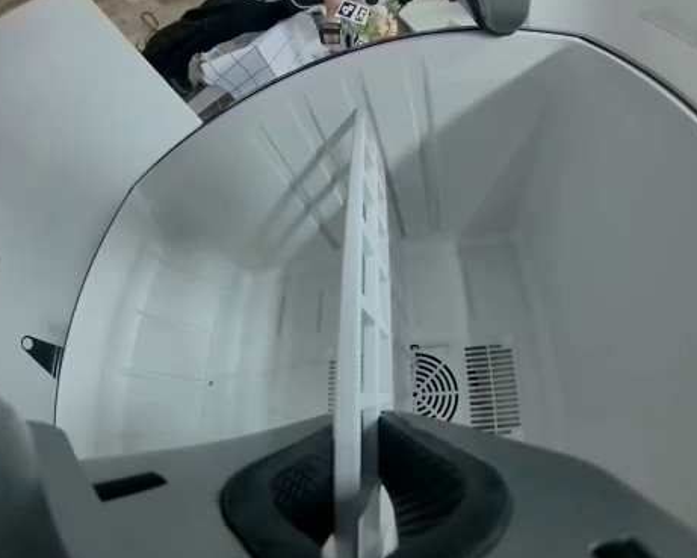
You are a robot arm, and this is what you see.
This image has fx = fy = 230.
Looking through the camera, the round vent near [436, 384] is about 19.8 cm away.
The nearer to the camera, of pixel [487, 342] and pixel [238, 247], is pixel [487, 342].
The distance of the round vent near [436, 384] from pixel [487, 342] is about 6.9 cm.
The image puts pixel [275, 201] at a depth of 21.7 cm.
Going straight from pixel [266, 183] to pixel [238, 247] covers 11.1 cm.
